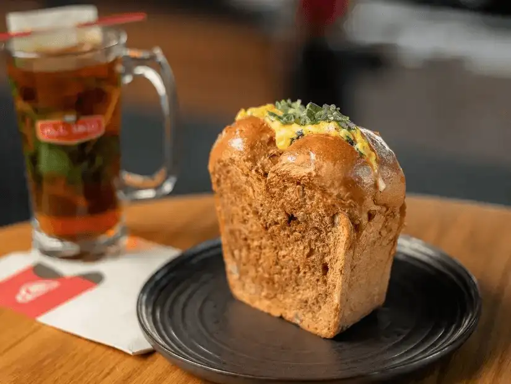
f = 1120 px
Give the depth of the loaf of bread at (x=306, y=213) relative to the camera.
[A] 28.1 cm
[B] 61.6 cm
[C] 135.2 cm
[B]
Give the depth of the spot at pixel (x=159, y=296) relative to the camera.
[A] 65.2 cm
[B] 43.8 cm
[A]
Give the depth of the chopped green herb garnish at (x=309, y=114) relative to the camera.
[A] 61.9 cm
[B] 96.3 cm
[A]
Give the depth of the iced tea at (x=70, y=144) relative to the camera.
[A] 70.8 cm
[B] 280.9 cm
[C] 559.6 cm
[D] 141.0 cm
[A]
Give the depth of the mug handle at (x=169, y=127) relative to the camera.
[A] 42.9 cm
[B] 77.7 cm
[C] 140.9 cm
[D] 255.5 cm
[B]
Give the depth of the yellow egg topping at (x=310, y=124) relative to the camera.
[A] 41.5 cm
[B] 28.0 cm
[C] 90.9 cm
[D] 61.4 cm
[D]
